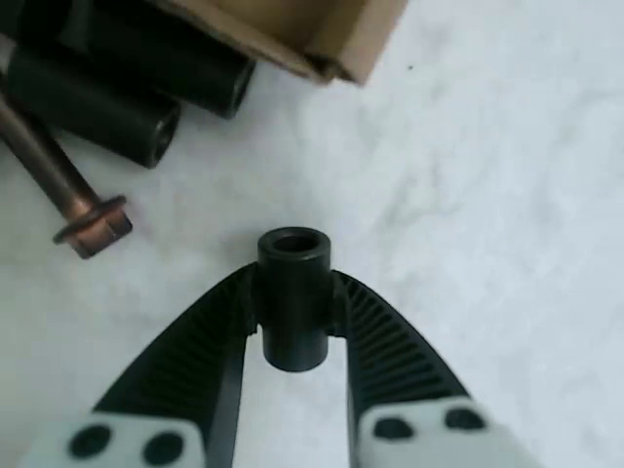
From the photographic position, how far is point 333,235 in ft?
0.46

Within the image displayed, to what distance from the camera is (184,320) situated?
0.11 metres

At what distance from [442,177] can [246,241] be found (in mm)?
64

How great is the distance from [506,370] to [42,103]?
0.16m

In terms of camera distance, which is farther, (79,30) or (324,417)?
(324,417)

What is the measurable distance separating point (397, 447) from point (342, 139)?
8.6cm

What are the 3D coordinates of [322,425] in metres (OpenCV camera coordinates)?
(0.000, 0.069, 0.160)

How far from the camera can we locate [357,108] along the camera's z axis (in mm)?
126

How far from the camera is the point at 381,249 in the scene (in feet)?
0.46

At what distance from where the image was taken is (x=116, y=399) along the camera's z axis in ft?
0.28

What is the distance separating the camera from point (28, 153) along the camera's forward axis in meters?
0.12

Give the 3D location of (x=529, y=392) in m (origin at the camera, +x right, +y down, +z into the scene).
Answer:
(0.073, 0.055, 0.155)

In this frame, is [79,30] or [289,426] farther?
[289,426]

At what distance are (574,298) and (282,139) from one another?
0.11 m

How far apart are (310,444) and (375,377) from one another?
8.9 cm

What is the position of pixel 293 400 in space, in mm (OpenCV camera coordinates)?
(-10, 59, 156)

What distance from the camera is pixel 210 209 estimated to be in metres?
0.14

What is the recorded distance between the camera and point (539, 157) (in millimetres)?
128

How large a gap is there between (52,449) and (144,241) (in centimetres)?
7.7

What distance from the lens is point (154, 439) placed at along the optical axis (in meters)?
0.07
